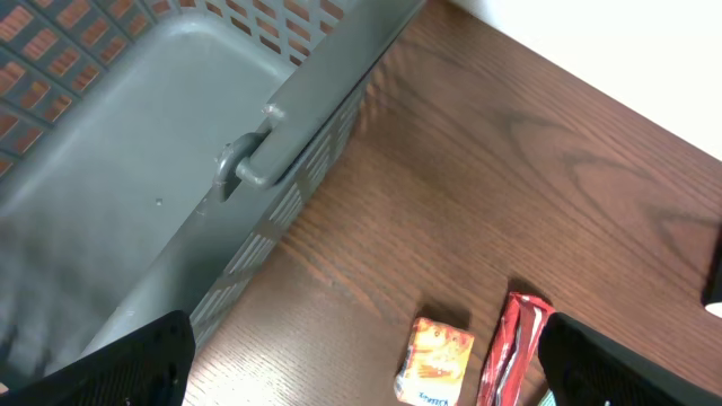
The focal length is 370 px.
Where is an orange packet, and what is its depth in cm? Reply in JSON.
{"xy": [430, 378], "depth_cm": 32.1}
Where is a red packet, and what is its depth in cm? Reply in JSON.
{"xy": [527, 311], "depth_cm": 34.7}
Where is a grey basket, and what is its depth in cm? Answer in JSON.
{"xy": [174, 135], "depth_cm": 33.4}
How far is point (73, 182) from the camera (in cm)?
31.6
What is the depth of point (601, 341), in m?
0.08
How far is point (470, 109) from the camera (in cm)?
40.8
